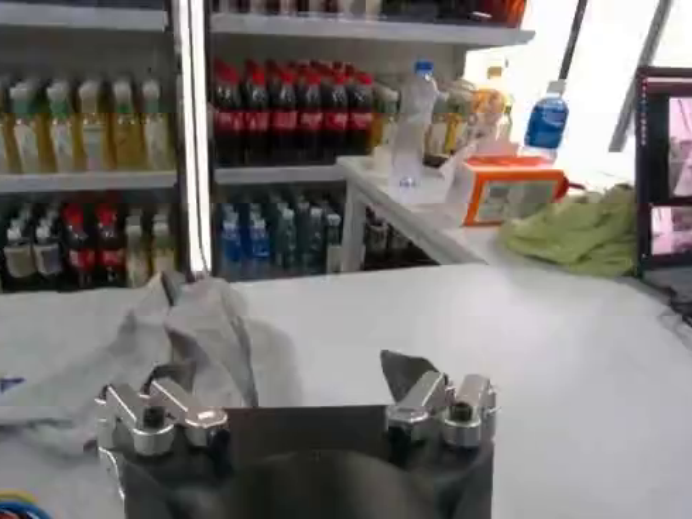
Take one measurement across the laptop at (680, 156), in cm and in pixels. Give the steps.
True size ≈ 27.5 cm
Endpoints: (680, 69), (680, 298)
Size in pixels = 298 - 69 = 229 px
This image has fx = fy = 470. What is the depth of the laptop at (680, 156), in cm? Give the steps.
Distance from the camera = focal length × true size / size in pixels = 470 × 27.5 / 229 = 56.4 cm
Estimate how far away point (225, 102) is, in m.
1.143
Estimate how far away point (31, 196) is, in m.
1.335
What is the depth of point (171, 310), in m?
0.432
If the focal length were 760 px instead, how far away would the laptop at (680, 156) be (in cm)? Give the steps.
Distance from the camera = focal length × true size / size in pixels = 760 × 27.5 / 229 = 91.3 cm
